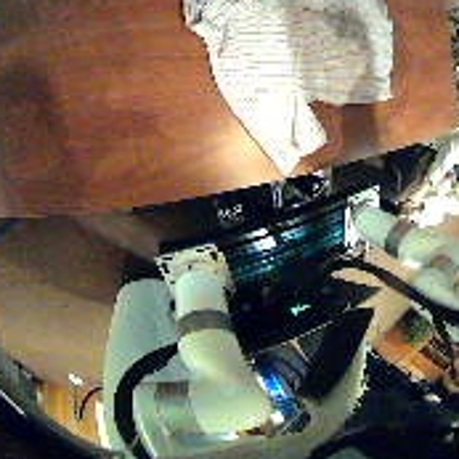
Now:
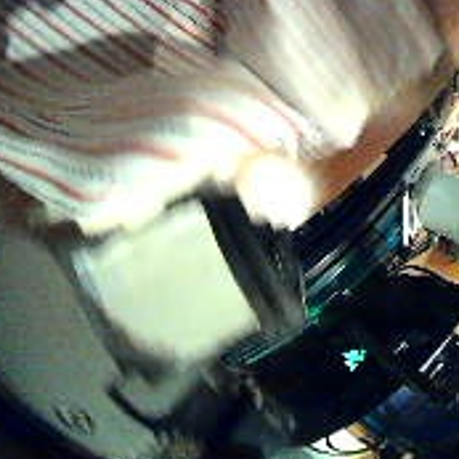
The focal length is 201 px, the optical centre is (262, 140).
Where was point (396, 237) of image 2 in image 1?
[340, 235]
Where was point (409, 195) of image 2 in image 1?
[350, 209]
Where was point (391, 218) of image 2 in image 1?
[337, 218]
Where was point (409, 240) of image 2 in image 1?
[348, 243]
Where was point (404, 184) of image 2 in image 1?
[348, 201]
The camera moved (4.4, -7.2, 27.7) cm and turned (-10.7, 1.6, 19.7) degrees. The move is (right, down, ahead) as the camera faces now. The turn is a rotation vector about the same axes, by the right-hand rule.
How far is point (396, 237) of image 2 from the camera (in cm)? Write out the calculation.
Same point in image 1: (340, 235)
Lens distortion: too large to triangulate
Depth by eye ~ 26.2 cm
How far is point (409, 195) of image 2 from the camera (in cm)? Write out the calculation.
Same point in image 1: (350, 209)
Lens distortion: too large to triangulate
Depth by eye ~ 23.6 cm
